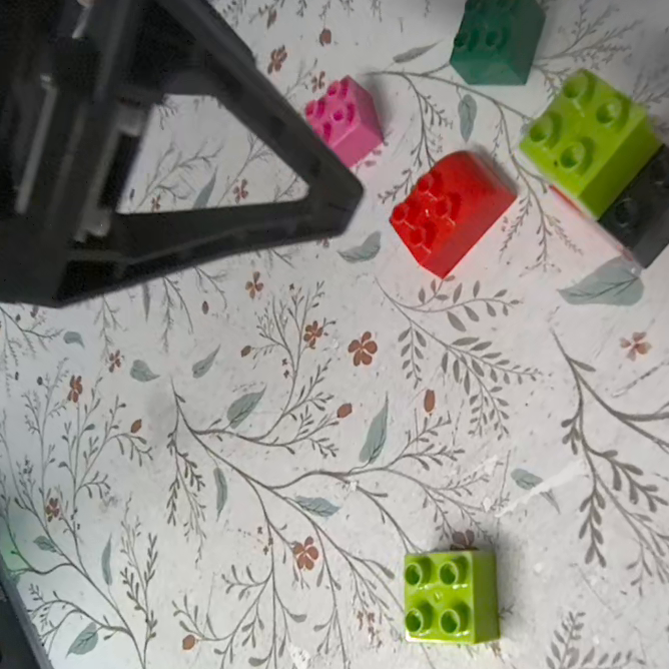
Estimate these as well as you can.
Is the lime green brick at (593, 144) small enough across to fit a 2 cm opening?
No
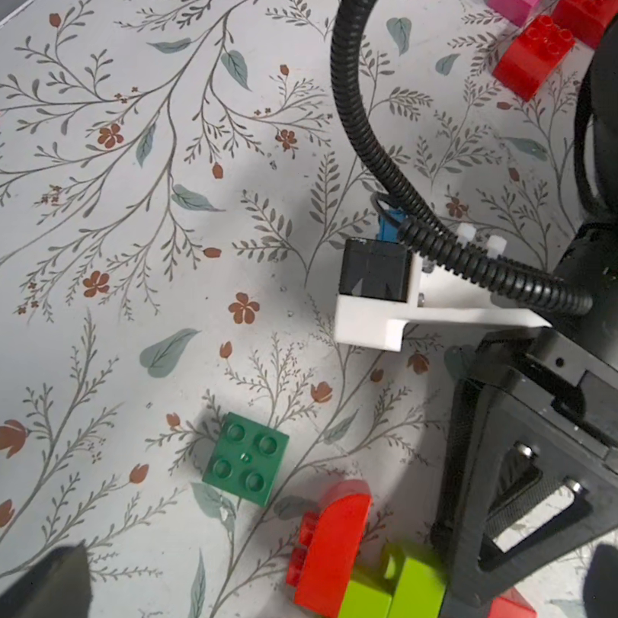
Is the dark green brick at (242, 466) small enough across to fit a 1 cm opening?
No
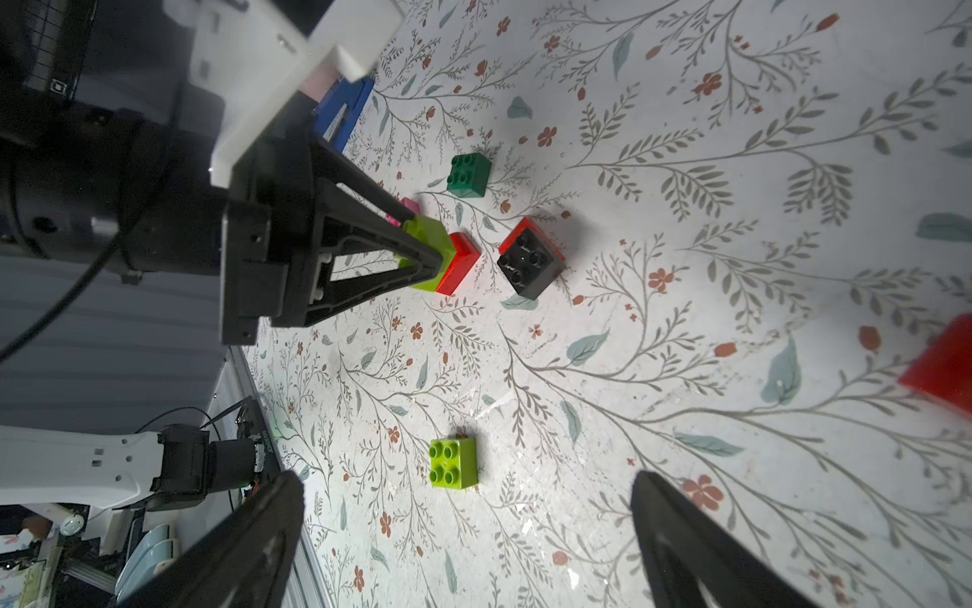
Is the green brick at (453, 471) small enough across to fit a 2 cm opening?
No
